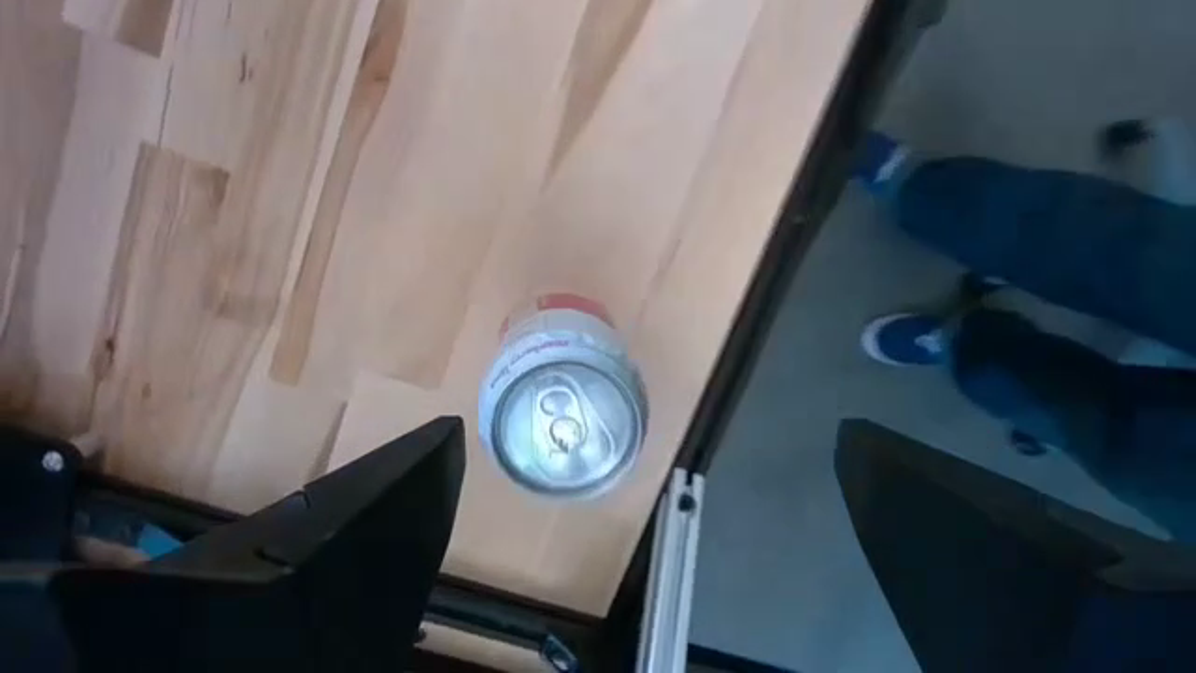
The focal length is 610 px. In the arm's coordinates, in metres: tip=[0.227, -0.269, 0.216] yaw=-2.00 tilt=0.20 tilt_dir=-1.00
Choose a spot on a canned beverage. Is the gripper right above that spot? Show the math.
Canned beverage: at (563, 400)
Going straight down, the gripper lands at: (596, 338)
Offset right in the image ≈ -0.013 m
Offset up in the image ≈ -0.020 m
Image right, in the arm's axes = (cos(yaw), sin(yaw)) = (cos(-2.00), sin(-2.00)) = (-0.416, -0.909)
Image up, in the arm's axes = (-sin(yaw), cos(yaw)) = (0.909, -0.416)
Move = offset right × image right + offset up × image up = -0.013 × (-0.416, -0.909) + (-0.020) × (0.909, -0.416) = (-0.013, 0.020) m
New position = tip + move = (0.227, -0.269) + (-0.013, 0.020) = (0.214, -0.249) m
Length of the move = √((-0.013)² + 0.020²) = 0.024 m
Lined up (within 0.02 m)? 0.024 ≥ 0.02, so no
